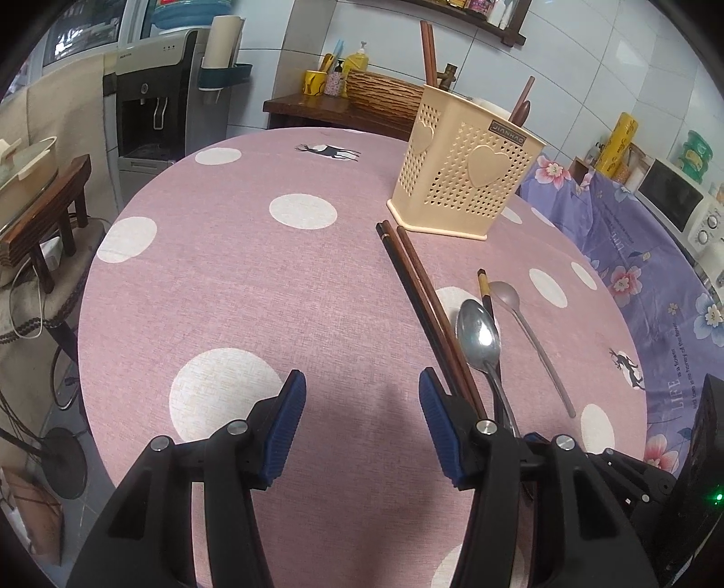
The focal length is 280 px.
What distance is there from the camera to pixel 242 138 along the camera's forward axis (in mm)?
380

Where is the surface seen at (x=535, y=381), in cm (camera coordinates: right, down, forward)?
(15.1, 6.8, 20.1)

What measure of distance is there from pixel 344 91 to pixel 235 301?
42.11 inches

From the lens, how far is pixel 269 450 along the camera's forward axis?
0.229ft

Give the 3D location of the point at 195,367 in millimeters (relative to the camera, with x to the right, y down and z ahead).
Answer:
(-100, 38, 141)

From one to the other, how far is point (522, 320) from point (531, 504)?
0.179 metres

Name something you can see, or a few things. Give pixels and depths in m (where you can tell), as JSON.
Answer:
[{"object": "metal spoon", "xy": [480, 337], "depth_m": 0.192}, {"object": "microwave", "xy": [679, 204]}, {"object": "chopsticks", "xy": [421, 308], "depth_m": 0.217}, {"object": "water dispenser", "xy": [154, 100]}, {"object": "purple floral cloth", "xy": [656, 272]}, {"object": "wooden stool", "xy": [45, 217]}]

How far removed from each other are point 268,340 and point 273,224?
4.98 inches

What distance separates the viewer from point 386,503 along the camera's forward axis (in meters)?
0.120

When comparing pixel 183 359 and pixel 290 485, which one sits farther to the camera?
pixel 183 359

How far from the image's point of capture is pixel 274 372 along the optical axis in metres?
0.155

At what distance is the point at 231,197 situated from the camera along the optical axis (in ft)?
0.845

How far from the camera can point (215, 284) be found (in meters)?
0.183

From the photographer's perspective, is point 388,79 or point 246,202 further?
point 388,79

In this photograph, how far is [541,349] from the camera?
0.230 m

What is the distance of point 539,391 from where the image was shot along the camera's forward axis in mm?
195

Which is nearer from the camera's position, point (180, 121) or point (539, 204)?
point (180, 121)

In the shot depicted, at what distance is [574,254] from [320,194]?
1.656 ft
